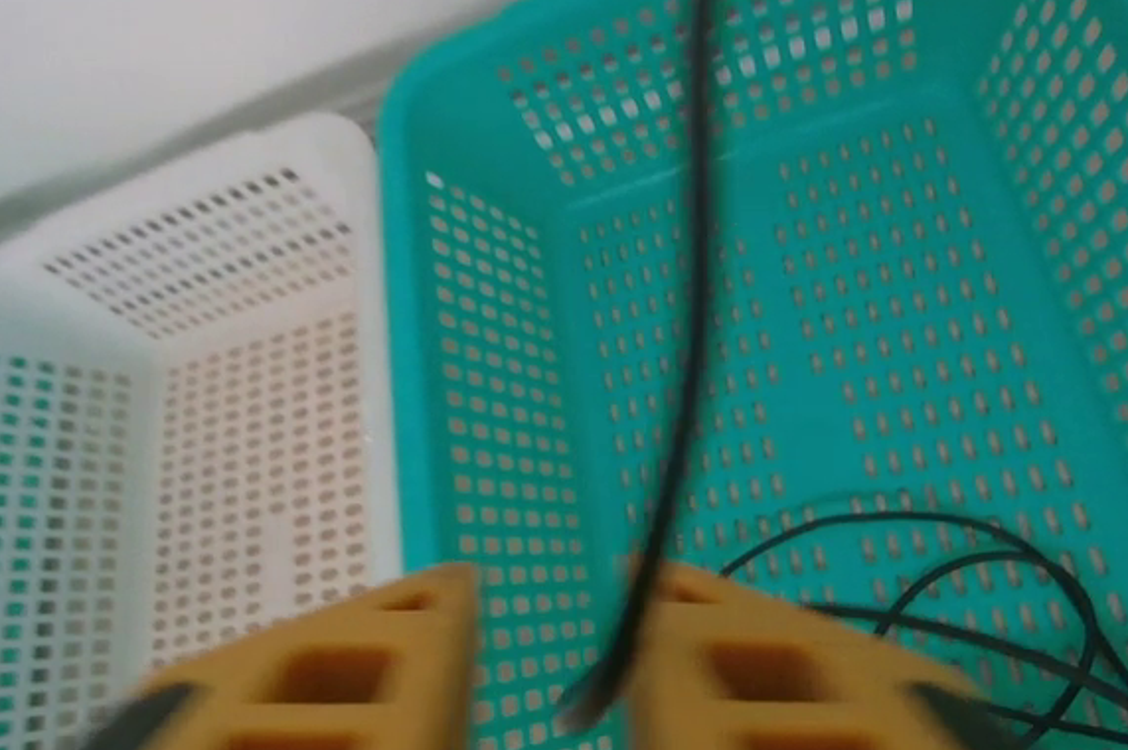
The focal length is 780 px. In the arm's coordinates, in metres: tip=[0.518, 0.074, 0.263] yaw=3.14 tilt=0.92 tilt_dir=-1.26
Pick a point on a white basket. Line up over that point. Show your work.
White basket: pixel (157, 476)
Where the gripper would land: (788, 619)
Error right in the image ≈ -0.340 m
Error up in the image ≈ 0.077 m
Image right, in the arm's axes = (cos(yaw), sin(yaw)) = (cos(3.14), sin(3.14)) = (-1.000, 0.002)
Image up, in the arm's axes = (-sin(yaw), cos(yaw)) = (-0.002, -1.000)
Move = error right * image right + error up * image up = -0.340 * (-1.000, 0.002) + 0.077 * (-0.002, -1.000) = (0.340, -0.078) m
Goal = tip + move = (0.518, 0.074) + (0.340, -0.078) = (0.858, -0.004) m
Length of the move = sqrt(0.340^2 + (-0.078)^2) = 0.349 m
Lined up before the move (within 0.02 m)? 0.349 >= 0.02, so no
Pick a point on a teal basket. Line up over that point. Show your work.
Teal basket: pixel (947, 328)
Where the gripper would land: (788, 619)
Error right in the image ≈ 0.074 m
Error up in the image ≈ 0.107 m
Image right, in the arm's axes = (cos(yaw), sin(yaw)) = (cos(3.14), sin(3.14)) = (-1.000, 0.002)
Image up, in the arm's axes = (-sin(yaw), cos(yaw)) = (-0.002, -1.000)
Move = error right * image right + error up * image up = 0.074 * (-1.000, 0.002) + 0.107 * (-0.002, -1.000) = (-0.074, -0.107) m
Goal = tip + move = (0.518, 0.074) + (-0.074, -0.107) = (0.444, -0.033) m
Length of the move = sqrt((-0.074)^2 + (-0.107)^2) = 0.130 m
Lined up before the move (within 0.02 m)? 0.130 >= 0.02, so no
